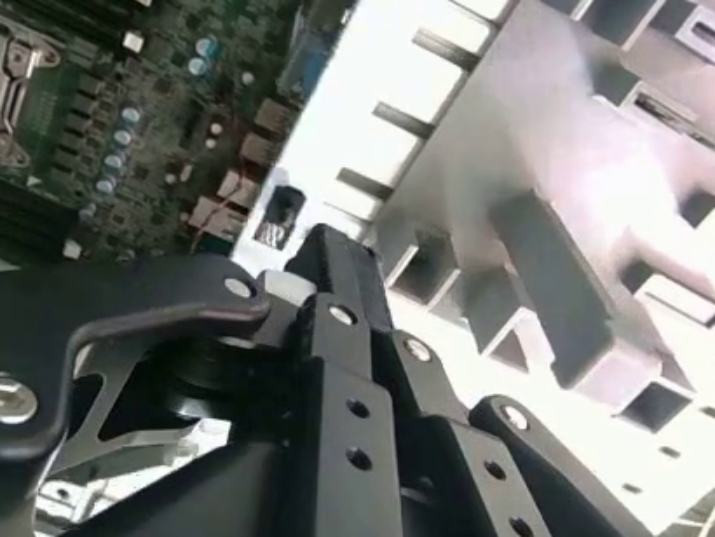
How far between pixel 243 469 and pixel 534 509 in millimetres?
40

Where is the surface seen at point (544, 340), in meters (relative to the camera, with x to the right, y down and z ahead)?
(0.112, 0.044, 0.426)

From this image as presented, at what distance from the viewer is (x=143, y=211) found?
0.36 meters

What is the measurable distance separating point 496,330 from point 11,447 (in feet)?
1.08

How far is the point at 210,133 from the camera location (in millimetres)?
336

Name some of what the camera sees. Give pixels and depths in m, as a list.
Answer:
- motherboard [170, 79]: 0.325 m
- tray [569, 203]: 0.382 m

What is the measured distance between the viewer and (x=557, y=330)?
0.960 feet

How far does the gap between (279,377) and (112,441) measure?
0.03 m

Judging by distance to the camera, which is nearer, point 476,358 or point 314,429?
point 314,429

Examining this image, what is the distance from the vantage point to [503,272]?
0.40 metres

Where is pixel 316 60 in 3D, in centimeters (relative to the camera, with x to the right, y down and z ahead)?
(-1.3, -6.3, 21.1)

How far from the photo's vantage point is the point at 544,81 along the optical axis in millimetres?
350

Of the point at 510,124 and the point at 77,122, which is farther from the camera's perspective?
the point at 510,124

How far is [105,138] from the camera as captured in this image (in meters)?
0.34

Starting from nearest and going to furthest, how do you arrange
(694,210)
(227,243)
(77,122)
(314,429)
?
(314,429)
(77,122)
(227,243)
(694,210)

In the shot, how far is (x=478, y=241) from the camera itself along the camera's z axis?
1.282 feet

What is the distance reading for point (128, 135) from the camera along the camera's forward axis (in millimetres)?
329

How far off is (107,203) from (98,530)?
0.31 meters
